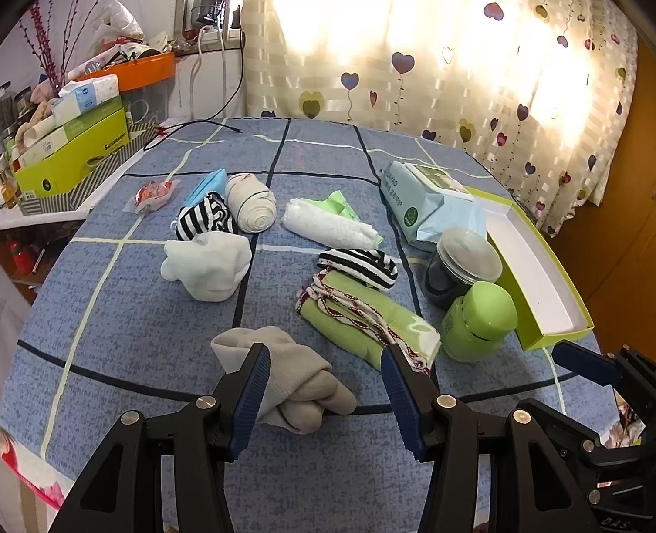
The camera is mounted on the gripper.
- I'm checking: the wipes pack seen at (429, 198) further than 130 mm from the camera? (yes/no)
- Yes
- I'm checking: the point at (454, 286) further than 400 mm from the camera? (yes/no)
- No
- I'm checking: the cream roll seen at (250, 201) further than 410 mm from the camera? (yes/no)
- No
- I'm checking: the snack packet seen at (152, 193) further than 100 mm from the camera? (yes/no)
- Yes
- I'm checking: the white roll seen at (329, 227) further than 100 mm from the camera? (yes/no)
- Yes
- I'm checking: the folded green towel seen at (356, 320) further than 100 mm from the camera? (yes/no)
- Yes
